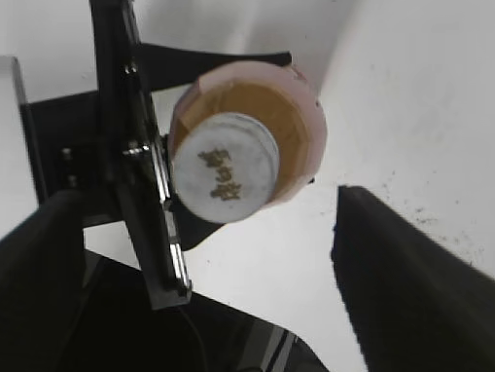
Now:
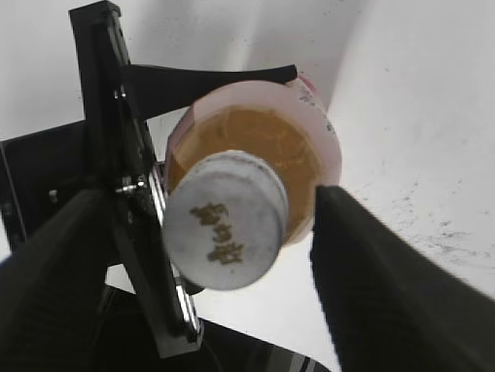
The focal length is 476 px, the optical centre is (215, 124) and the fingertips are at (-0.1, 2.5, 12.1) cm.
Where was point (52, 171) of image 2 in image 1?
[67, 132]
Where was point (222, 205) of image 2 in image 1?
[225, 151]
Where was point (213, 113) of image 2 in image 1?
[217, 84]
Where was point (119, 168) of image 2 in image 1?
[125, 134]
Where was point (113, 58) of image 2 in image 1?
[125, 37]
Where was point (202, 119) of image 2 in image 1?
[207, 88]
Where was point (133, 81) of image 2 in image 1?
[143, 57]
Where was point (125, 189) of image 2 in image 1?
[132, 152]
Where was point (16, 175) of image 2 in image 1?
[35, 133]
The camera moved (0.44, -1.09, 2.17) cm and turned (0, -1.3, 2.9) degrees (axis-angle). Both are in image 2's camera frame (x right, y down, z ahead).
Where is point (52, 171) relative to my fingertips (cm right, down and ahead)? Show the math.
In image 1: (67, 132)
Lens distortion: small
With the camera's turn undone = (67, 132) rotated by (0, 1.3, -2.9) degrees = (79, 139)
Shift in y = 139 − 171 = -32 px
Pixels from centre = 139 − 124 = 15 px
Depth = (focal length × move down − pixels from centre × move ahead) / shift = (476 × (-1.09) − 15 × 2.17) / (-32) = (-518.84 − 32.55) / (-32) = -551.39 / (-32) = 17.2 cm
Right of the camera = (x − centre x) × depth / focal length = (52 − 215) × 17.2 / 476 = -5.9 cm
Down from the camera = (y − centre y) × depth / focal length = (171 − 124) × 17.2 / 476 = 1.7 cm
From the fingertips = (right, down, depth) − fingertips = (-5.9, 1.7, 17.2) − (-0.1, 2.5, 12.1) = (-5.8, -0.8, 5.1) cm
Between the fingers? no
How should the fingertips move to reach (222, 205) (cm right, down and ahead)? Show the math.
In image 1: (225, 151)
Lens distortion: small
With the camera's turn undone = (225, 151) rotated by (0, 1.3, -2.9) degrees = (237, 150)
Shift in y = 150 − 205 = -55 px
Pixels from centre = 150 − 124 = 26 px
Depth = (focal length × move down − pixels from centre × move ahead) / shift = (476 × (-1.09) − 26 × 2.17) / (-55) = (-518.84 − 56.42) / (-55) = -575.26 / (-55) = 10.5 cm
Right of the camera = (x − centre x) × depth / focal length = (222 − 215) × 10.5 / 476 = 0.2 cm
Down from the camera = (y − centre y) × depth / focal length = (205 − 124) × 10.5 / 476 = 1.8 cm
From the fingertips = (right, down, depth) − fingertips = (0.2, 1.8, 10.5) − (-0.1, 2.5, 12.1) = (0.3, -0.7, -1.6) cm
Between the fingers? maybe
